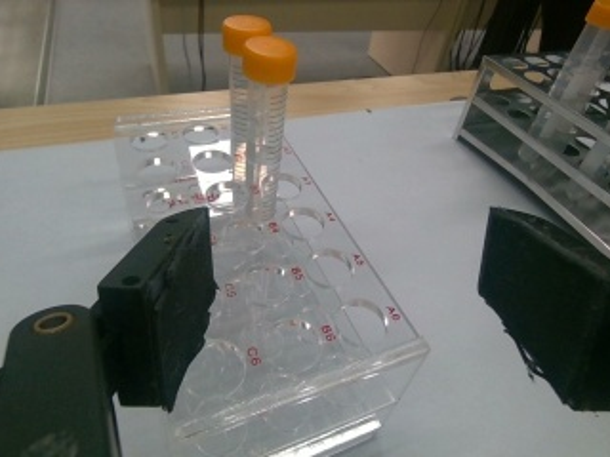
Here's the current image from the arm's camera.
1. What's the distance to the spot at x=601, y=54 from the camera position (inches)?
10.0 in
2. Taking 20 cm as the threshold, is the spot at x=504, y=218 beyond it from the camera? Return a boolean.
false
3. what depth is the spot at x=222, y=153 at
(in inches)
7.5 in
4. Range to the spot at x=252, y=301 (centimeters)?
13.5 cm
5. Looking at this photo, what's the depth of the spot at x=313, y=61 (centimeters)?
210.1 cm
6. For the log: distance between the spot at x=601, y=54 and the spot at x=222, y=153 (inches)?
9.5 in
